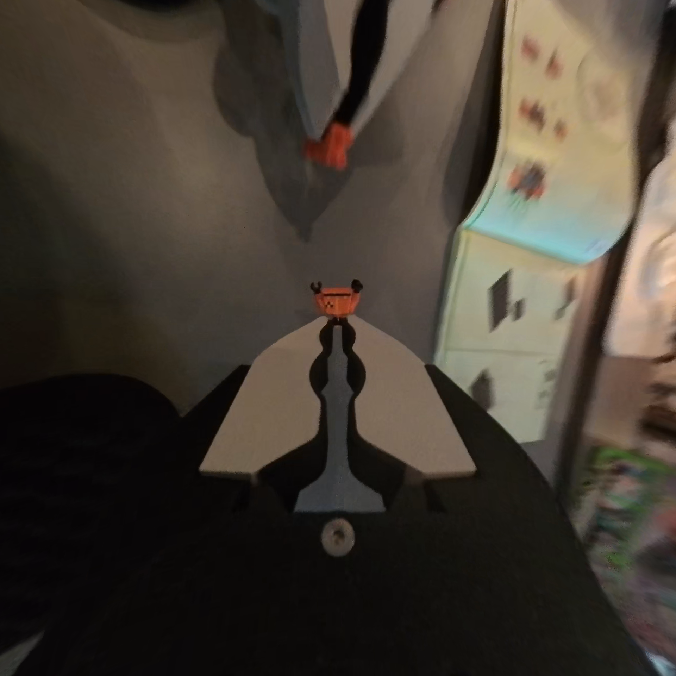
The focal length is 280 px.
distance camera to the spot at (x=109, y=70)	5.3 in
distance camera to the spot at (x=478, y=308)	9.8 in
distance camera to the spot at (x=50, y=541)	5.6 in
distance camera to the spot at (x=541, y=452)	13.2 in
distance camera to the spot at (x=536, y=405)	12.3 in
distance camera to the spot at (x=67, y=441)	5.4 in
